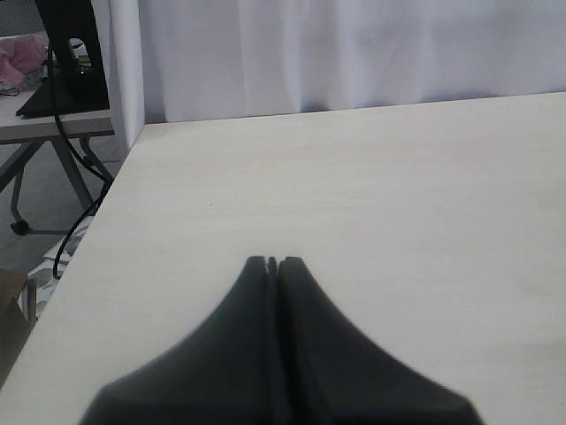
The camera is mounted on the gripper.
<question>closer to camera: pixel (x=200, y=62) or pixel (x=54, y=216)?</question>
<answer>pixel (x=200, y=62)</answer>
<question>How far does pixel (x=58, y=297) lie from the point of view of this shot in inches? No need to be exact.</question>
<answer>Roughly 15 inches.</answer>
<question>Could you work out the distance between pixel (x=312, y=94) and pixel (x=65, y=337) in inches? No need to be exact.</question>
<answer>About 19 inches, straight-line.</answer>
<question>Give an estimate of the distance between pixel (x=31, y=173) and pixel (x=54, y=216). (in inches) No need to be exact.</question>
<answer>roughly 19 inches</answer>
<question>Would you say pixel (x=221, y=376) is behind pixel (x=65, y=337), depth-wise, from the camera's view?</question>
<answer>No</answer>
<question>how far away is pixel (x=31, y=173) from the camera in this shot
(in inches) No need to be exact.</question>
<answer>It's roughly 84 inches from the lens.</answer>
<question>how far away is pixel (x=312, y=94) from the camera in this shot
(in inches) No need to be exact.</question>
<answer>The depth is 27 inches.</answer>
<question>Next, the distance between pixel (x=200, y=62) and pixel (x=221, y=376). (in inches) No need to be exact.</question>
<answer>Somewhere around 25 inches.</answer>
